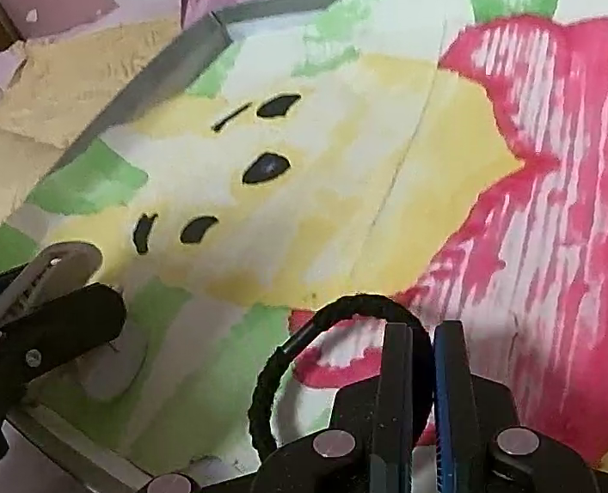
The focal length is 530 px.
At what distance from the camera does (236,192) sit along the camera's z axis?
22.5cm

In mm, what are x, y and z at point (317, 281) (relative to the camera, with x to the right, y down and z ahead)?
(4, 12, 177)

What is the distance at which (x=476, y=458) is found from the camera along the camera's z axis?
0.07 metres

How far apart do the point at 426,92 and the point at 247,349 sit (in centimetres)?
13.4

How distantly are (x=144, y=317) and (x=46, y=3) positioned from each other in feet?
7.03

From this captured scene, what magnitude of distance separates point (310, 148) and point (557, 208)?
10.9cm

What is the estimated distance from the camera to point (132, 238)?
9.26 inches

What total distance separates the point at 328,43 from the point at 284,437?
206 millimetres

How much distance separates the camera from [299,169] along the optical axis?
0.22 m

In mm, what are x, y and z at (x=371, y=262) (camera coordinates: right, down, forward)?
(22, 5, 174)

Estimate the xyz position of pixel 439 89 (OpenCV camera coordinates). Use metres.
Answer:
(0.058, -0.068, 0.217)

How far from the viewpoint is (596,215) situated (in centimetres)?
15.0

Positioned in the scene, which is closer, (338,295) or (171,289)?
(338,295)

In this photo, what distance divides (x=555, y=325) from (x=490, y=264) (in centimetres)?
3.0

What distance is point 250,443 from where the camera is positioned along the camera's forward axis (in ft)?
0.48

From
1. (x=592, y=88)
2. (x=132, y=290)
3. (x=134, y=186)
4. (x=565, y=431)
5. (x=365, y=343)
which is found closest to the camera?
(x=565, y=431)

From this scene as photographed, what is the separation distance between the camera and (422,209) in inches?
7.09

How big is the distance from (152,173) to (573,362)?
0.700ft

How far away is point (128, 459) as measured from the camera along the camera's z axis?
160 mm

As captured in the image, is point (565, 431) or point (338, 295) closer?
point (565, 431)

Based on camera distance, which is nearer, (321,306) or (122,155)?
(321,306)

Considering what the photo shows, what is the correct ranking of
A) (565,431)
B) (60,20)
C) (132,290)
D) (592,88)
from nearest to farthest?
1. (565,431)
2. (592,88)
3. (132,290)
4. (60,20)

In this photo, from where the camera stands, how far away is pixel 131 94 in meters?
0.28
